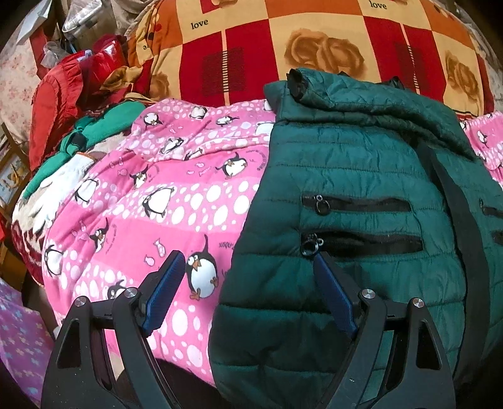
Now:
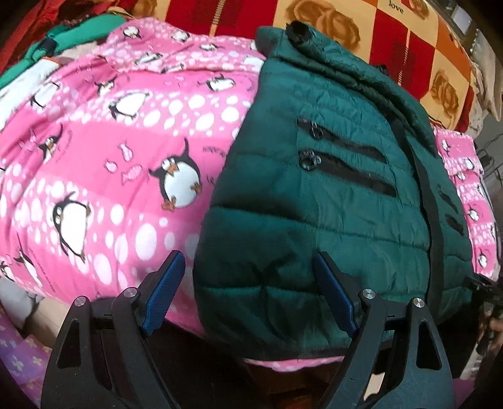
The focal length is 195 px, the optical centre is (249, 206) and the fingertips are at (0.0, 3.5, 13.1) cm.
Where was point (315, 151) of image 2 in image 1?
[319, 230]
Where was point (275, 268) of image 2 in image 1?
[269, 352]
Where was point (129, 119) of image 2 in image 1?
[160, 216]
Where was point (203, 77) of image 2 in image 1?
[221, 159]
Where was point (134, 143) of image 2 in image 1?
[165, 241]
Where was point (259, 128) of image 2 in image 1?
[258, 223]
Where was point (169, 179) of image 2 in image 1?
[194, 273]
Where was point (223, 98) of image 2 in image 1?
[236, 186]
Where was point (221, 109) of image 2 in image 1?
[234, 199]
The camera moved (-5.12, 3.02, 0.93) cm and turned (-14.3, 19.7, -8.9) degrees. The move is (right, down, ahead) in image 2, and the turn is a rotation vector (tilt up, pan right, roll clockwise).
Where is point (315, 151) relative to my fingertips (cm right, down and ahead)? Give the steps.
Match in image 1: (319, 230)
Lens distortion: small
Corrected for the turn = (319, 230) rotated by (14.3, -19.7, 8.9) degrees = (248, 186)
Parallax in x = 248 - 315 = -67 px
Pixels from centre = 248 - 249 = -1 px
Depth = (focal length * move right - pixels from centre * move ahead) / parallax = (195 * (-5.12) - (-1) * 0.93) / (-67) = (-998.4 - (-0.93)) / (-67) = -997.47 / (-67) = 14.9 cm
Right of the camera ≈ 5.4 cm
Down from the camera ≈ -4.6 cm
Offset = (right, down, depth) - fingertips = (5.4, -4.6, 14.9) - (0.0, 3.5, 13.1) = (5.4, -8.1, 1.8) cm
Between the fingers? no
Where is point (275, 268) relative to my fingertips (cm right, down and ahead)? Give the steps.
Match in image 1: (269, 352)
Lens distortion: large, but it has little effect on this depth
Corrected for the turn = (269, 352) rotated by (14.3, -19.7, 8.9) degrees = (185, 287)
Parallax in x = 185 - 275 = -90 px
Pixels from centre = 185 - 249 = -64 px
Depth = (focal length * move right - pixels from centre * move ahead) / parallax = (195 * (-5.12) - (-64) * 0.93) / (-90) = (-998.4 - (-59.52)) / (-90) = -938.88 / (-90) = 10.4 cm
Right of the camera = (x - centre x) * depth / focal length = (275 - 249) * 10.4 / 195 = 1.4 cm
Down from the camera = (y - centre y) * depth / focal length = (268 - 206) * 10.4 / 195 = 3.3 cm
Offset = (right, down, depth) - fingertips = (1.4, 3.3, 10.4) - (0.0, 3.5, 13.1) = (1.4, -0.2, -2.7) cm
Between the fingers? maybe
